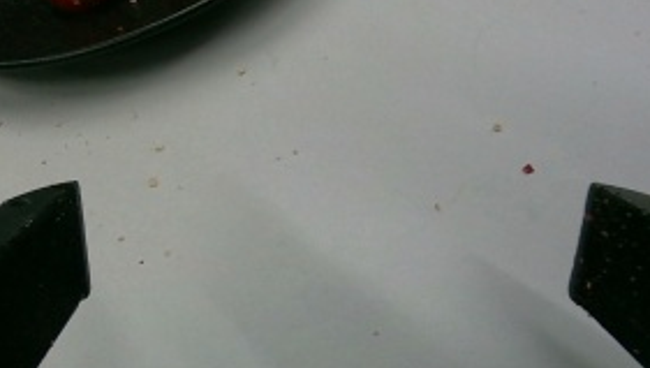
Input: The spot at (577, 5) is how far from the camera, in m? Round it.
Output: ~0.17 metres
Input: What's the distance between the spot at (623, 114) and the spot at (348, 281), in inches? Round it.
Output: ~4 inches
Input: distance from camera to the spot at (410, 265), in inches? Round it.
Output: ~5 inches
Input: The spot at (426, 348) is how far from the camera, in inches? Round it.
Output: ~5 inches
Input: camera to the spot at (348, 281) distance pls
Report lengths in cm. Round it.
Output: ~13 centimetres
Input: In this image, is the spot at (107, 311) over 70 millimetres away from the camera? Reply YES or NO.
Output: YES
